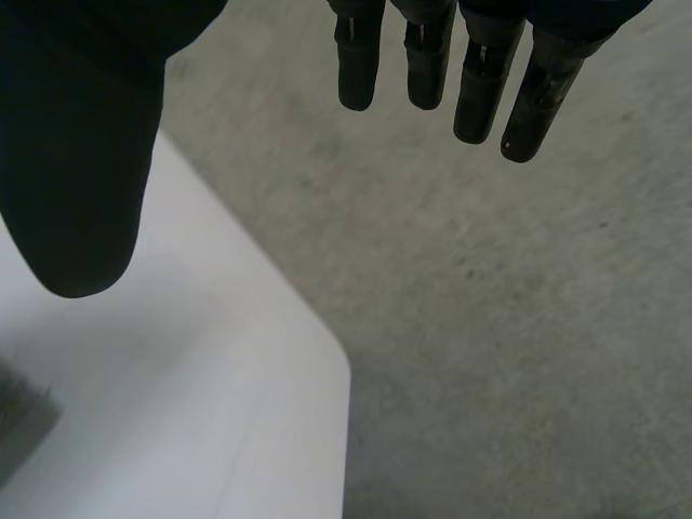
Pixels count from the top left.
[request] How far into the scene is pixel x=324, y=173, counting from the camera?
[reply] Depth: 0.544 meters.
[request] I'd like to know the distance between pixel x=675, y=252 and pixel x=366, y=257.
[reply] About 0.395 meters apart.
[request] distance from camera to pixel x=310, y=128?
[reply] Its depth is about 0.526 meters.
